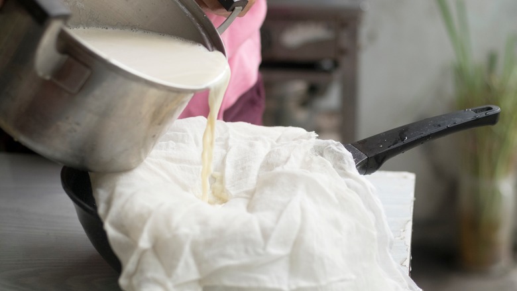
Estimate depth: the black pan. In cm, please. A rough figure will do.
=> approx. 105 cm
The spot at (28, 240) farther than the spot at (67, 107) by? In cm, please. A rough figure will do.
=> approx. 20 cm
Which one is closer to the lens, the spot at (181, 26) or the spot at (133, 133), in this image?
=> the spot at (133, 133)
Find the distance between the black pan @ (359, 152) and the spot at (133, 133). In cm, please. A rough figure will do.
=> approx. 25 cm
Work out how far the spot at (181, 26) is from the spot at (28, 240). In cm, please. A rough figure will do.
=> approx. 28 cm
